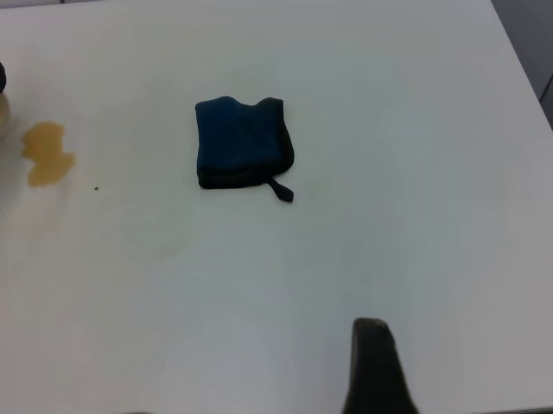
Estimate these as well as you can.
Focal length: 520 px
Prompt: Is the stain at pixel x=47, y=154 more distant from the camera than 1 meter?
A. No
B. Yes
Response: A. No

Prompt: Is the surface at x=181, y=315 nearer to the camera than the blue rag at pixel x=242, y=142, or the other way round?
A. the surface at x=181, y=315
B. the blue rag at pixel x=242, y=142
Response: A. the surface at x=181, y=315

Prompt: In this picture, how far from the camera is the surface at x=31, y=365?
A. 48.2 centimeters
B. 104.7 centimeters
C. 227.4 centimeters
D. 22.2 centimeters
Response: A. 48.2 centimeters

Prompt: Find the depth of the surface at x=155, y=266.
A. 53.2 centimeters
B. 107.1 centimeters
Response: A. 53.2 centimeters

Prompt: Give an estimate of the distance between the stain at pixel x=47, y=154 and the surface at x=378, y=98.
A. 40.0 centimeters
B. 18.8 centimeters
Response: A. 40.0 centimeters

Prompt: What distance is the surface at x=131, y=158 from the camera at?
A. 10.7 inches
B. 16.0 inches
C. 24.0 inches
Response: C. 24.0 inches

